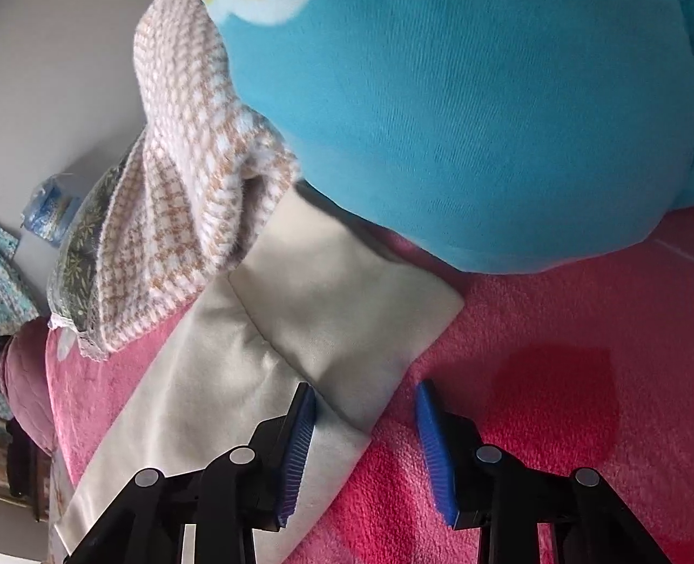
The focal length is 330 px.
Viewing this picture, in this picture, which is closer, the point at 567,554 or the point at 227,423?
the point at 567,554

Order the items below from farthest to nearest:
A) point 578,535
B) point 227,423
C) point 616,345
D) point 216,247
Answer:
point 216,247 > point 227,423 > point 616,345 > point 578,535

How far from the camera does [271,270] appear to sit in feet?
0.504

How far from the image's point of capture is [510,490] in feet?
0.179

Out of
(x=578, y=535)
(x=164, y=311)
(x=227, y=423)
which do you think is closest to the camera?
(x=578, y=535)

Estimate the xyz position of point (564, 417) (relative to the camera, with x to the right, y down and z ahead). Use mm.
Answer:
(76, 47, 91)

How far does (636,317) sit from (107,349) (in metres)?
0.361

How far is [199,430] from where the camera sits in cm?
13.5

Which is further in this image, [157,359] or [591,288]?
[157,359]

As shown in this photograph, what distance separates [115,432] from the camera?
176mm

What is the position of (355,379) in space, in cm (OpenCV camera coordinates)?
(0.3, 3.7, 12.2)

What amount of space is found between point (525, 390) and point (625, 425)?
43mm

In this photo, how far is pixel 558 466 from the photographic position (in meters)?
0.084

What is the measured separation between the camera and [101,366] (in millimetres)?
230

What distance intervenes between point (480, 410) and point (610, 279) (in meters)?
0.076

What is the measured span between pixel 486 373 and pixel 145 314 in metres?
0.221

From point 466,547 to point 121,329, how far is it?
0.877ft

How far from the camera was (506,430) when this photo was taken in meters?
0.099

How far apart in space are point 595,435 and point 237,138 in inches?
7.44

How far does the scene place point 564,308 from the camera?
0.357 feet

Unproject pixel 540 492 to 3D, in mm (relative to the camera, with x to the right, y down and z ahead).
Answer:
(44, 47, 54)

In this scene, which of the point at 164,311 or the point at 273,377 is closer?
the point at 273,377

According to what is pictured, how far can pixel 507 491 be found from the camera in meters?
0.054
